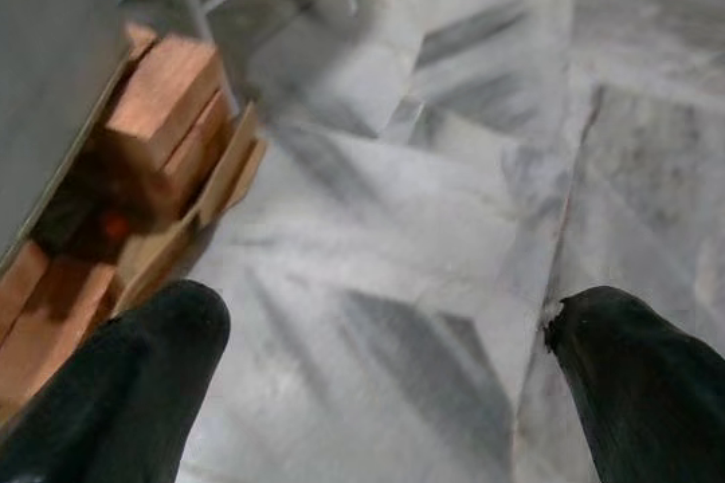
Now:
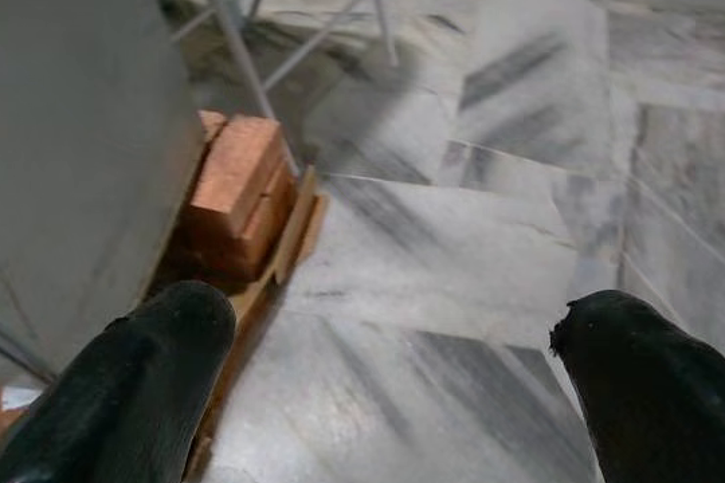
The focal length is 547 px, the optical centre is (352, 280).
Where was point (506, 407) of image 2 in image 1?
[430, 374]
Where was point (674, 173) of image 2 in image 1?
[622, 156]
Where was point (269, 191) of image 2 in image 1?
[199, 123]
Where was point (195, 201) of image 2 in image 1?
[111, 124]
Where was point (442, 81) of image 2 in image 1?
[401, 35]
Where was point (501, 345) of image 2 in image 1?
[432, 311]
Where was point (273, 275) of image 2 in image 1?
[196, 216]
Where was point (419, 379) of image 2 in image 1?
[344, 339]
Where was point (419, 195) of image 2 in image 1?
[364, 149]
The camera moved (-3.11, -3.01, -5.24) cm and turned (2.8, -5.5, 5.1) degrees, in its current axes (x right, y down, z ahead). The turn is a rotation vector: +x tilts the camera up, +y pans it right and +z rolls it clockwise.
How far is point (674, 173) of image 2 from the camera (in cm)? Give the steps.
Same point in image 1: (622, 156)
Lens distortion: small
Without the rotation = (622, 156) rotated by (-2.8, 5.5, -5.1) degrees = (675, 151)
Disparity in y = 151 - 173 = -22 px
Pixels from centre = 151 - 280 = -129 px
Depth = (focal length × move down - pixels from centre × move ahead) / disparity = (547 × (-3.01) - (-129) × (-5.24)) / (-22) = (-1646.47 - 675.96) / (-22) = -2322.43 / (-22) = 105.6 cm
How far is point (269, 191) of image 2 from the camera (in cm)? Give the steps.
Same point in image 1: (199, 123)
Lens distortion: small
Without the rotation = (199, 123) rotated by (-2.8, 5.5, -5.1) degrees = (244, 166)
Disparity in x = 244 - 269 = -25 px
Pixels from centre = 244 - 352 = -108 px
Depth = (focal length × move right - pixels from centre × move ahead) / disparity = (547 × (-3.11) - (-108) × (-5.24)) / (-25) = (-1701.17 - 565.92) / (-25) = -2267.09 / (-25) = 90.7 cm
